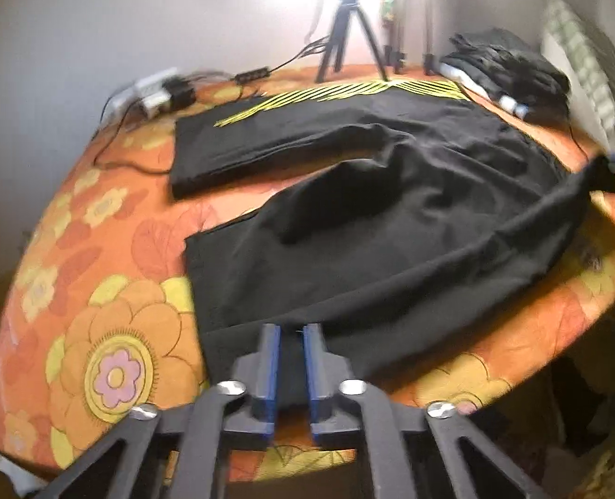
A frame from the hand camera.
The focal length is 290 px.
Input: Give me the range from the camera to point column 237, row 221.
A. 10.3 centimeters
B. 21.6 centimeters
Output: B
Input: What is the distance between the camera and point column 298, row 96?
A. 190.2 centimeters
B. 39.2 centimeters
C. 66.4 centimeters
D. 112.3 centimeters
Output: B
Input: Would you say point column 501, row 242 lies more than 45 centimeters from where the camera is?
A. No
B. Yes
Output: A
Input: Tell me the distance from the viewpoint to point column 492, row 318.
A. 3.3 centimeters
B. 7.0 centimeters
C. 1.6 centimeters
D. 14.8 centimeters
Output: D
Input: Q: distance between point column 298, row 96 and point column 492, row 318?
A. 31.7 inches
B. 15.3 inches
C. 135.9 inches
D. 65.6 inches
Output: B
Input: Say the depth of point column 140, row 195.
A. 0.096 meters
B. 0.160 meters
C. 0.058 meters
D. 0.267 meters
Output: D
